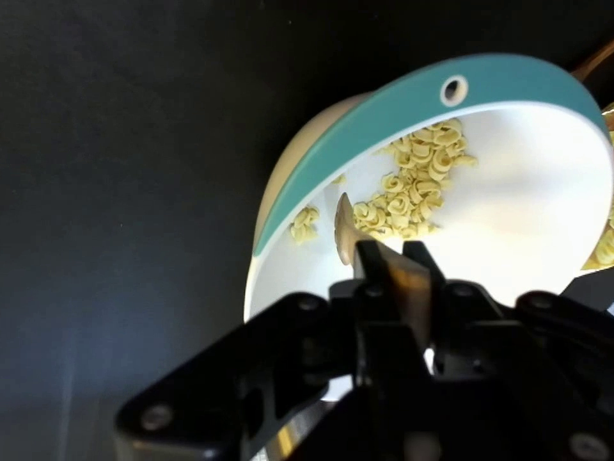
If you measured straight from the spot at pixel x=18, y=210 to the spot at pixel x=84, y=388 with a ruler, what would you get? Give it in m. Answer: A straight line from the spot at pixel x=18, y=210 to the spot at pixel x=84, y=388 would be 0.251 m long.
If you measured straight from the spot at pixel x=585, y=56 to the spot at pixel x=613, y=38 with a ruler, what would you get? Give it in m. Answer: A straight line from the spot at pixel x=585, y=56 to the spot at pixel x=613, y=38 would be 0.026 m long.
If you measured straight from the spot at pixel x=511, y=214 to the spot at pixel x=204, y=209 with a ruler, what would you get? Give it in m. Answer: A straight line from the spot at pixel x=511, y=214 to the spot at pixel x=204, y=209 would be 0.263 m long.
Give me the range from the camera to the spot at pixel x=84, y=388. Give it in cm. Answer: From where the picture was taken, the spot at pixel x=84, y=388 is about 53.0 cm away.
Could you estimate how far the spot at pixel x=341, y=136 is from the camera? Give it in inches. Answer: Measured from the camera, the spot at pixel x=341, y=136 is 8.8 in away.
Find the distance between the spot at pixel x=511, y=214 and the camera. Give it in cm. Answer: The range from the camera to the spot at pixel x=511, y=214 is 38.9 cm.
